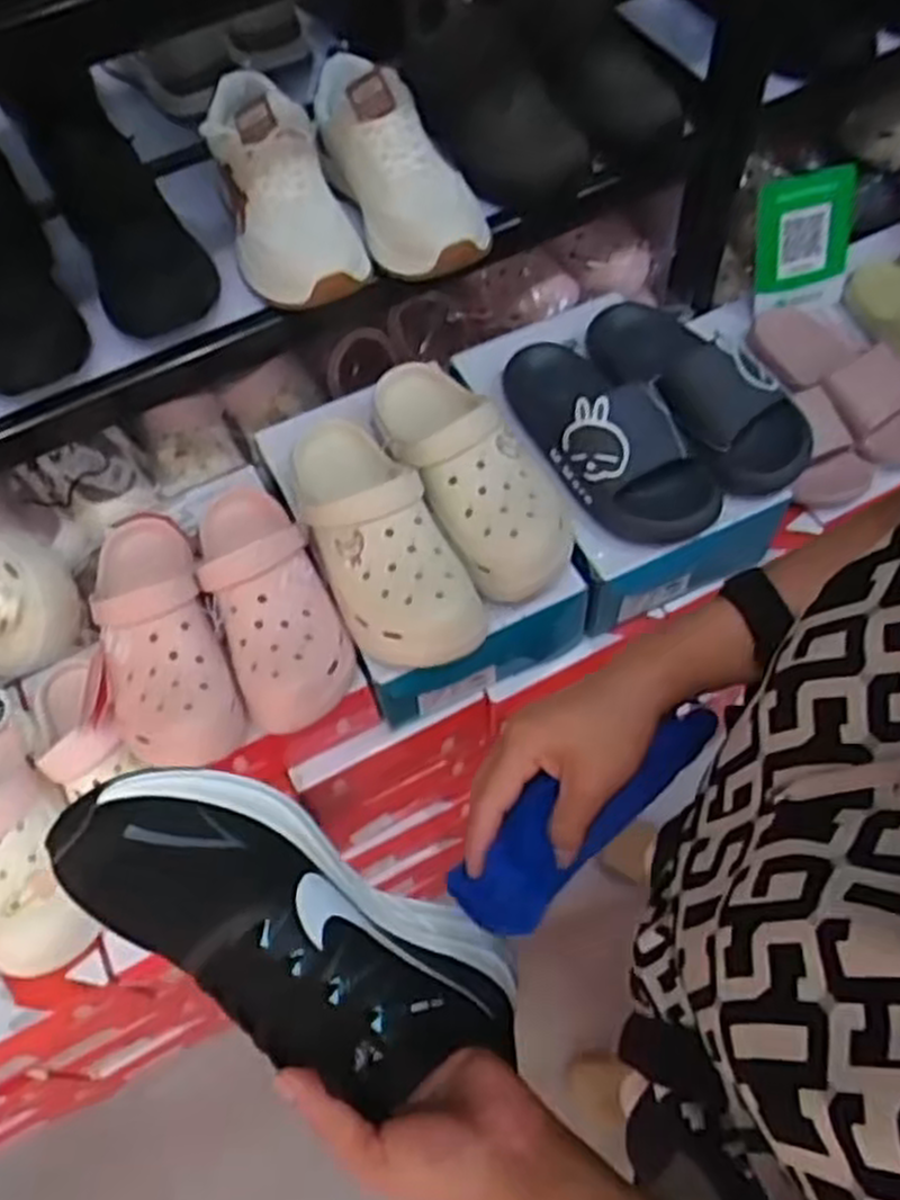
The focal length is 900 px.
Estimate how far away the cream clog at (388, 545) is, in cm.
78.6
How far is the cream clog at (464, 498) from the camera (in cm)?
79.6
